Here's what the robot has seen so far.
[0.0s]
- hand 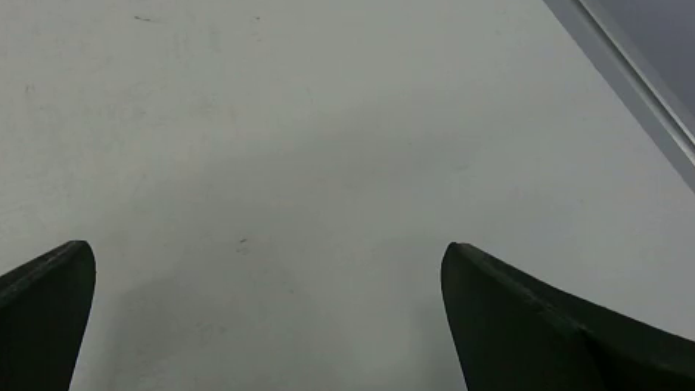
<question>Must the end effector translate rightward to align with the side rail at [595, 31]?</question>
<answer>yes</answer>
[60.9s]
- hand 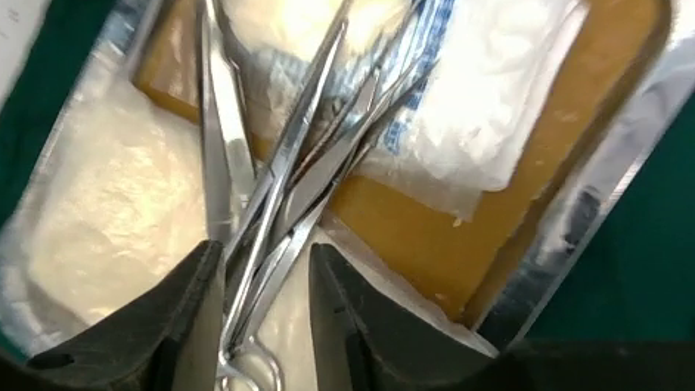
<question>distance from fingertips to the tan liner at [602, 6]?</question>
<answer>approx. 135 mm</answer>
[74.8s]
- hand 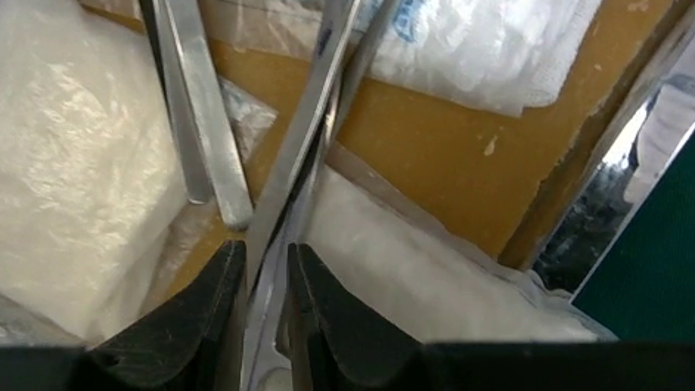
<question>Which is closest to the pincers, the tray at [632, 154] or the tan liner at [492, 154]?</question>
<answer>the tan liner</answer>
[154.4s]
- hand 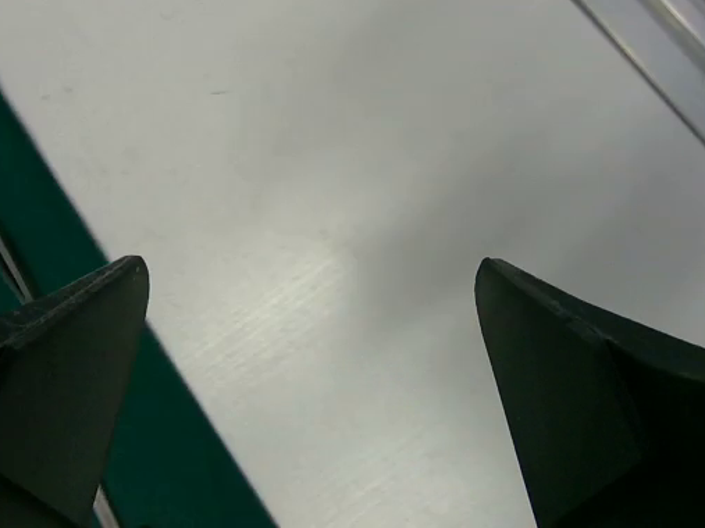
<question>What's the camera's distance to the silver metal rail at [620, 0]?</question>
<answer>approx. 278 mm</answer>
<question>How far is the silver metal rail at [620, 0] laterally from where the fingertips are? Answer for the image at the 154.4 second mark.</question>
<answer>right 162 mm</answer>
